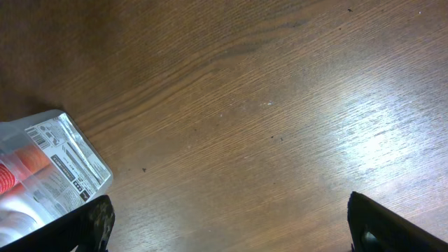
To grasp the container at x=50, y=157, the jaws have to slide left.
The gap from the gripper tips to the label at x=72, y=185 is around 19.8 centimeters.
From where the picture was taken, the container at x=50, y=157 is about 21.7 centimeters away.
